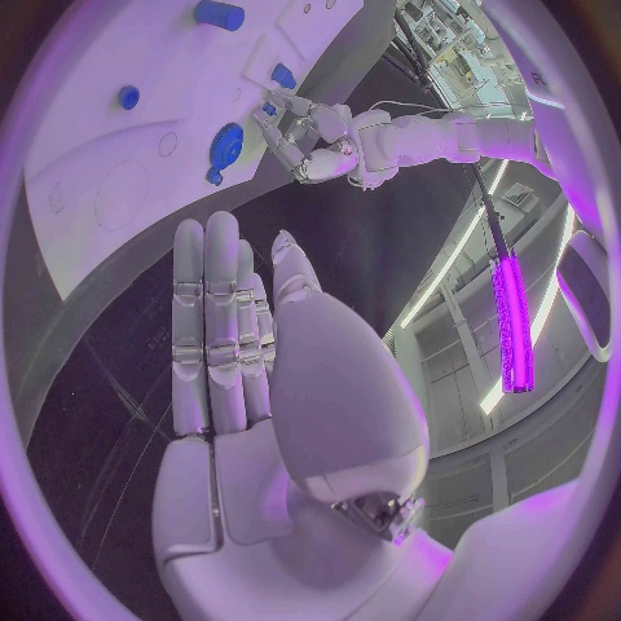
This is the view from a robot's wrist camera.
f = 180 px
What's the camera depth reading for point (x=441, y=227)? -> 89.2cm from the camera.
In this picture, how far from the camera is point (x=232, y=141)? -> About 19.2cm from the camera.
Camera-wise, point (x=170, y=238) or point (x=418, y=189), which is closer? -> Looks like point (x=170, y=238).
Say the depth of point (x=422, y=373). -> It's about 212.9cm away.
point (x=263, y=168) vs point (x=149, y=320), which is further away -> I think point (x=149, y=320).
